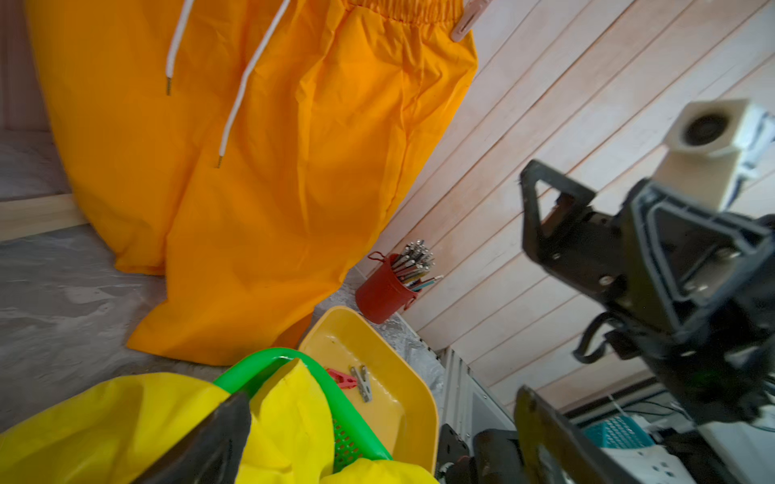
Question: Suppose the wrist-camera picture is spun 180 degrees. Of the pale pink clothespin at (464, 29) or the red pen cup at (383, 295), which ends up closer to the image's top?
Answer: the red pen cup

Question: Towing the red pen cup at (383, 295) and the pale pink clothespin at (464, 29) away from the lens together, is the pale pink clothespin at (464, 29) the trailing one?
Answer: yes

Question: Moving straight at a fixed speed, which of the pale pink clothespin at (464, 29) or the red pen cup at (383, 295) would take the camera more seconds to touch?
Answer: the red pen cup

